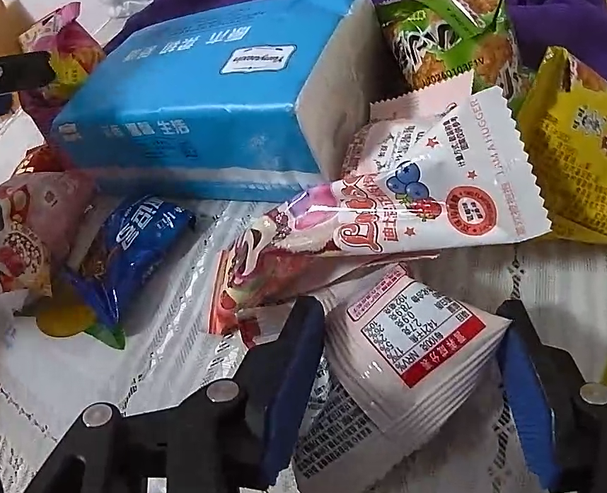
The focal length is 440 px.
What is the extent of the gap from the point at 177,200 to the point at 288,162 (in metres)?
0.080

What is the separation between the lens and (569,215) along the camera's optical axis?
0.365 ft

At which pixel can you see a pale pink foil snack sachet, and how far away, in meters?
(402, 369), 0.093 meters

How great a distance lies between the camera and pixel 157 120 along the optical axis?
0.521ft

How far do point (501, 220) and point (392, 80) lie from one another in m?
0.107

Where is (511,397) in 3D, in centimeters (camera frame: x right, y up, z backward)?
(4.5, -3.6, -8.8)

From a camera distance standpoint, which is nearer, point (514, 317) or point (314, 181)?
point (514, 317)

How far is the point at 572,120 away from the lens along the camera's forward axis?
9.4 cm

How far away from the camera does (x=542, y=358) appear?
0.080 meters

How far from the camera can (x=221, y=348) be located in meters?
0.151

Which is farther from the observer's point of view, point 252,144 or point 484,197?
point 252,144

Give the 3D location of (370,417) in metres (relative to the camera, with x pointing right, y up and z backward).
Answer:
(0.013, -0.039, -0.092)

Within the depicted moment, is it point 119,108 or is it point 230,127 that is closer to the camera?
point 230,127

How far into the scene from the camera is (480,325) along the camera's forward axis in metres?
0.096

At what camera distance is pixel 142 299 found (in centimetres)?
17.8

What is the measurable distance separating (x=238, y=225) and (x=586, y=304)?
137 mm

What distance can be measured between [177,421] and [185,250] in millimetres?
119

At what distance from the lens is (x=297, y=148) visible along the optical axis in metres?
0.142
